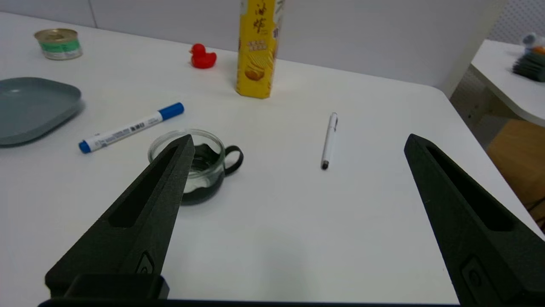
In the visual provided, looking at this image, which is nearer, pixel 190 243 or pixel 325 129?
pixel 190 243

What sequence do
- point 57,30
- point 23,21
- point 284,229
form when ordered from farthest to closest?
point 23,21
point 57,30
point 284,229

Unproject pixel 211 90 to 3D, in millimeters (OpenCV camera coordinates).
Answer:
(-110, -114, 485)

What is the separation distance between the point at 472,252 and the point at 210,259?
0.22 metres

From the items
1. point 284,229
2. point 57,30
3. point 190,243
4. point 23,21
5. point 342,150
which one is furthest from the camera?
point 23,21

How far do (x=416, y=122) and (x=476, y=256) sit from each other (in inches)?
18.15

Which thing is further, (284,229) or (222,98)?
(222,98)

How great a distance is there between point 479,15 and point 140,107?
0.62 meters

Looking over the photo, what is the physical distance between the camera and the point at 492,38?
1.25 m

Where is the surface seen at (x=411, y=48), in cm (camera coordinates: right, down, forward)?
(28.2, -22.1, 56.7)

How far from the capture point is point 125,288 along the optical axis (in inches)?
2.17

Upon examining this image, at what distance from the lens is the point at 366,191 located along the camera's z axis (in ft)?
1.11

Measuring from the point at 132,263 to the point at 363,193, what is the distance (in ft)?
1.00

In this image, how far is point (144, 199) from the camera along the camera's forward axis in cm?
8.4

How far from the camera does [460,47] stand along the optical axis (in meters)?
0.55

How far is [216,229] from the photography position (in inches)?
10.76

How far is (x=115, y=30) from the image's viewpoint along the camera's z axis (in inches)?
25.66

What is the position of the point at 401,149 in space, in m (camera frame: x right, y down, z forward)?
(0.191, -0.009, 0.415)

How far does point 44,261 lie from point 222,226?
15.0 cm

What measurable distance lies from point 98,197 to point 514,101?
31.51 inches

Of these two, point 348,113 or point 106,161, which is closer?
point 106,161

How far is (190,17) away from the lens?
1.980 feet

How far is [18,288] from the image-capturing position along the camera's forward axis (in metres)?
0.21
